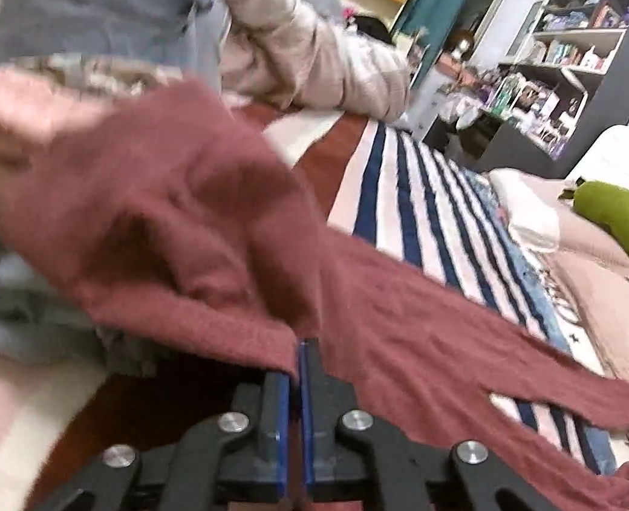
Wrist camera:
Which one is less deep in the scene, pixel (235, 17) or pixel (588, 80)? pixel (235, 17)
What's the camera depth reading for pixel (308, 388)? 9.5 cm
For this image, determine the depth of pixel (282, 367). 10.1 cm
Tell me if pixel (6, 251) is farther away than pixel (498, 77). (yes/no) no
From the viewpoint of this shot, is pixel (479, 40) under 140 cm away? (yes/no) no
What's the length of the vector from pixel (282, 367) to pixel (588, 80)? 205.9 cm
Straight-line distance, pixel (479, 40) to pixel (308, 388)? 330.2 cm
